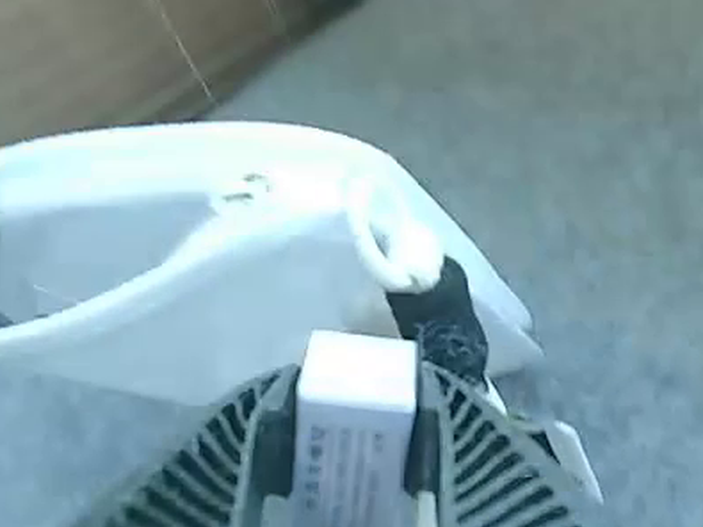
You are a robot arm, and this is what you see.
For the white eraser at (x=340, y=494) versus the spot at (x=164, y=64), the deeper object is the spot at (x=164, y=64).
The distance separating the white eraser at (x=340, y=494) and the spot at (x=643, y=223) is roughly 0.281 m.
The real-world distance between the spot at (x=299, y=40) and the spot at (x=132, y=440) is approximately 0.402 m.
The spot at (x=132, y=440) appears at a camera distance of 0.401 m.
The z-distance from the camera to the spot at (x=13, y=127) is 0.588 m.
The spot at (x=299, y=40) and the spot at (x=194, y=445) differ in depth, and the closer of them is the spot at (x=194, y=445).
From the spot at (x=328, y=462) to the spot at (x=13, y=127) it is 0.540 m.
